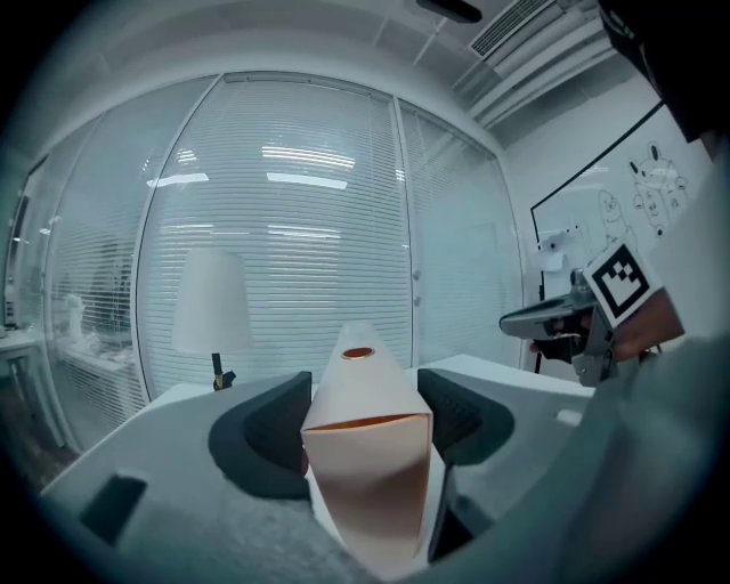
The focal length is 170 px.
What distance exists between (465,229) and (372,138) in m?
0.675

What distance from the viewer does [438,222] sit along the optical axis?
2.514 ft

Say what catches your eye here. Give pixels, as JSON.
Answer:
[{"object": "box", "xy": [368, 456]}]

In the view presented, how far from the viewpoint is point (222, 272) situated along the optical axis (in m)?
0.245

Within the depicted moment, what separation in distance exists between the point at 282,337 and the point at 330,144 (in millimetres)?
795

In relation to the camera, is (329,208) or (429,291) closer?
(329,208)

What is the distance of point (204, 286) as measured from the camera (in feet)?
0.713

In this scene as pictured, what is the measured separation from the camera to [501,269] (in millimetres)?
940

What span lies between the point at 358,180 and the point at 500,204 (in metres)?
1.120

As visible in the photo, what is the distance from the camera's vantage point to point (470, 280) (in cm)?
81.8

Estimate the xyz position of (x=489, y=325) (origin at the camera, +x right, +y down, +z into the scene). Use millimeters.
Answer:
(728, 215, 868)

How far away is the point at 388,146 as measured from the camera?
27.66 inches

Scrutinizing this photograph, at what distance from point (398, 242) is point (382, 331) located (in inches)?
14.25

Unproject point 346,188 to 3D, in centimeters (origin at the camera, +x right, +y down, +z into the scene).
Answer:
(-7.5, -39.5, 61.9)

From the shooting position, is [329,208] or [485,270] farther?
[485,270]

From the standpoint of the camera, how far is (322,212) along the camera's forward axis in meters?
0.584

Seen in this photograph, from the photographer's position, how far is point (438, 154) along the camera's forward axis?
32.57 inches

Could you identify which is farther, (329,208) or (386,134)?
(386,134)
